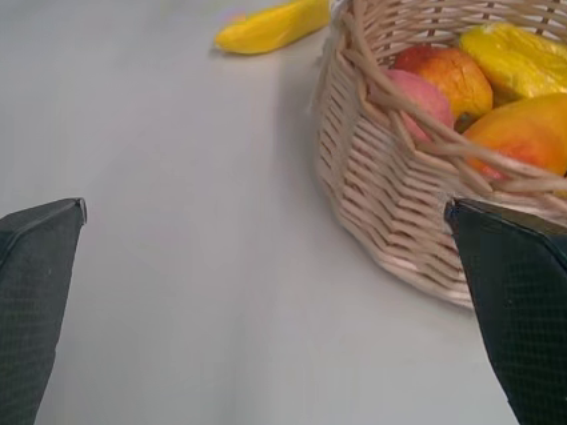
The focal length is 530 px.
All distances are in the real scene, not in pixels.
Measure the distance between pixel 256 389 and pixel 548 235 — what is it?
0.195m

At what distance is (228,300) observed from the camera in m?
0.276

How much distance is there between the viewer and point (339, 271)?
28.7 cm

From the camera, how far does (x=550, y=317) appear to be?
0.248 ft

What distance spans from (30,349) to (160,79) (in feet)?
1.097

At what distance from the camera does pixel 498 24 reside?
34.0 cm

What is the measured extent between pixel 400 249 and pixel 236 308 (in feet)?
0.288

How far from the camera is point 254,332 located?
266 mm

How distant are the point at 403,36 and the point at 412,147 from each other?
13.5cm

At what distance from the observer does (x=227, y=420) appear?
24.2 centimetres

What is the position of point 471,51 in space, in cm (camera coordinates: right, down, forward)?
(11.6, -10.1, 33.1)

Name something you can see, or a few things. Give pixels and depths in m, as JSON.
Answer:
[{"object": "basket", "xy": [404, 183], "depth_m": 0.241}]

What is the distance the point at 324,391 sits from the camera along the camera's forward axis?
0.825ft

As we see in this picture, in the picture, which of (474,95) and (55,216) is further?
(474,95)

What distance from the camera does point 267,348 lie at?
0.858ft

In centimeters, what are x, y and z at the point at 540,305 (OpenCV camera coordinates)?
(3.6, 1.3, 7.8)

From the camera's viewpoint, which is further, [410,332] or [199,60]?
[199,60]

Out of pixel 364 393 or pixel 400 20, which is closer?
pixel 364 393
